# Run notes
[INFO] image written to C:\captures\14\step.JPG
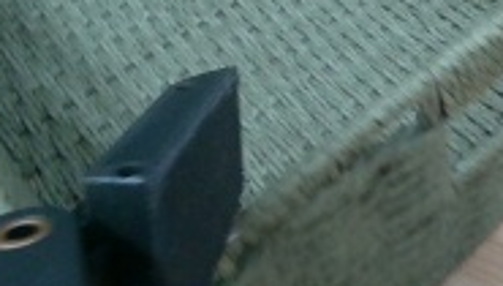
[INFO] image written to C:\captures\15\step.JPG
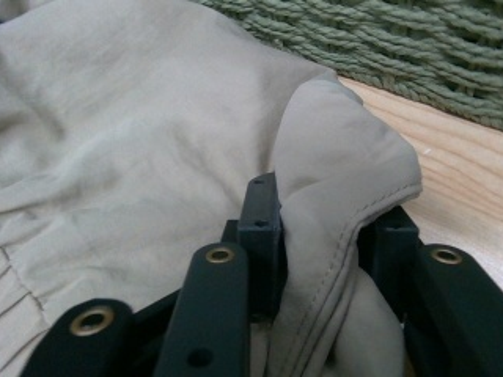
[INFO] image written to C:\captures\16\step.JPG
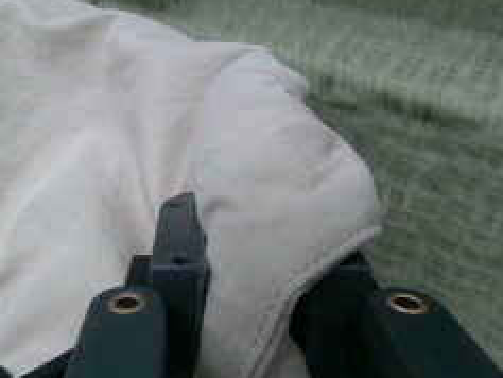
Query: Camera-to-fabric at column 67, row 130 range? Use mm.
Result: 151
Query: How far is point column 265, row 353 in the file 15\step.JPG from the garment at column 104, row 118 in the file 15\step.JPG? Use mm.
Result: 104
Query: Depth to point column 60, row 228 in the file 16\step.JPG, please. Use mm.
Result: 121
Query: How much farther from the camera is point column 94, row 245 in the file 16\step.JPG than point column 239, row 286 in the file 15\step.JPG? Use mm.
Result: 51
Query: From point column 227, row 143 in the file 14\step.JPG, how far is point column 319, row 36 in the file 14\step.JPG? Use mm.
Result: 214
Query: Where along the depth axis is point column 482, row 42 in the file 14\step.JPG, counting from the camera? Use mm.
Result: 128
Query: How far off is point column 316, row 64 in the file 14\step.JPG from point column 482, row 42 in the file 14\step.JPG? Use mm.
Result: 160
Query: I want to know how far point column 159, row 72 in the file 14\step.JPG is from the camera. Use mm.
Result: 302
